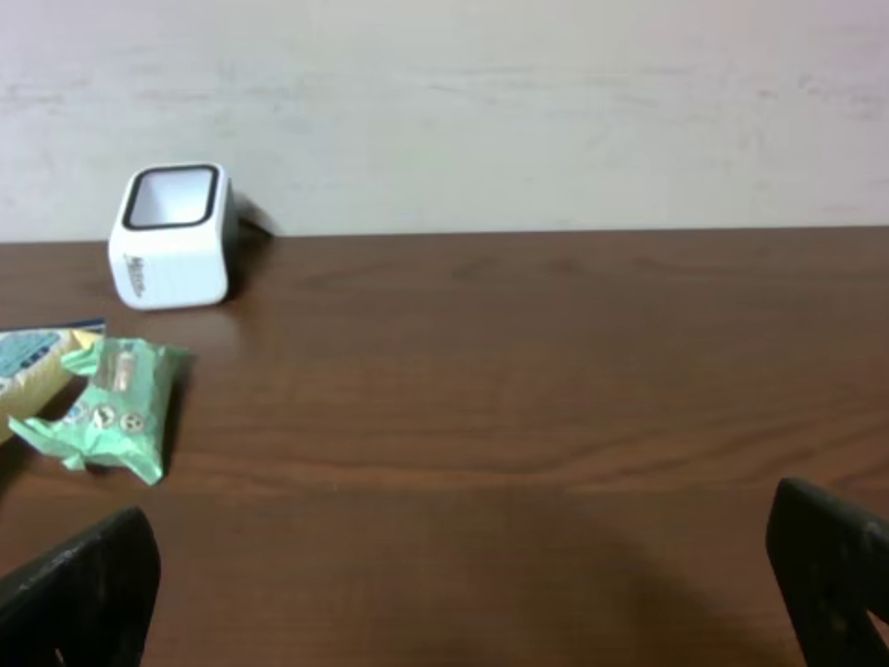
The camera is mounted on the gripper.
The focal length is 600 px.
Checking alignment with the green packet: does the arm go left or right? Answer in a sentence.
Horizontally, the green packet is offset from the gripper to the left.
